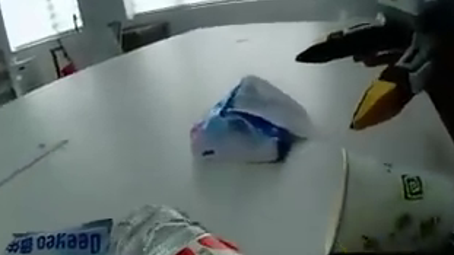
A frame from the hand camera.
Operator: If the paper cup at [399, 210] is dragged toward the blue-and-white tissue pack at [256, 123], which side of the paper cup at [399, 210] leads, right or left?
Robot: left
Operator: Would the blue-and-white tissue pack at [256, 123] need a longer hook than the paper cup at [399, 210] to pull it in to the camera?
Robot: yes
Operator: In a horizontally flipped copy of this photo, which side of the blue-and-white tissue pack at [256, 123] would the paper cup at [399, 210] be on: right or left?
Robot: left
